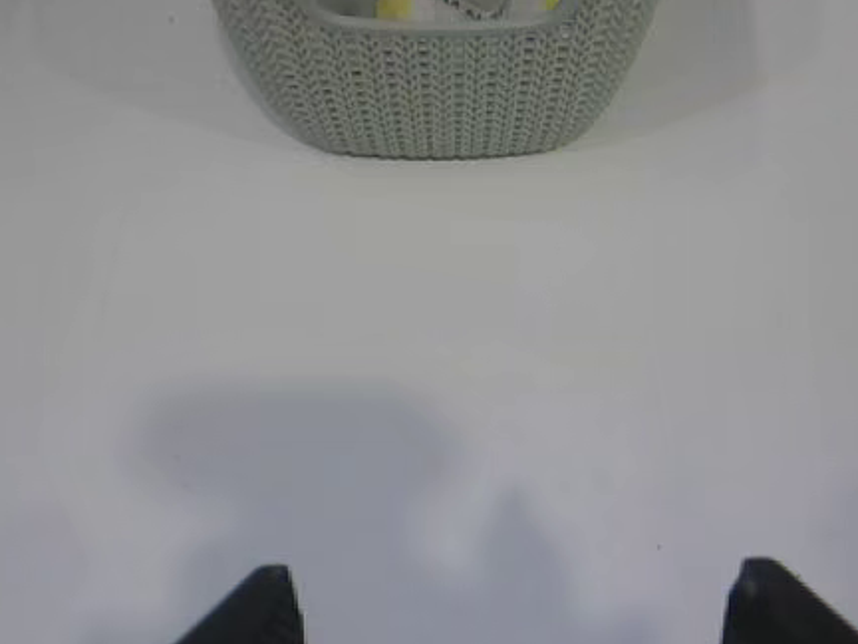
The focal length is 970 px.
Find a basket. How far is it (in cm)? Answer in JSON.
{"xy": [358, 84], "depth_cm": 31.0}
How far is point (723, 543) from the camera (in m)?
0.299
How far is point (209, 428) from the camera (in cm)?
30.9
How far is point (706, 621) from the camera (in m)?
0.288
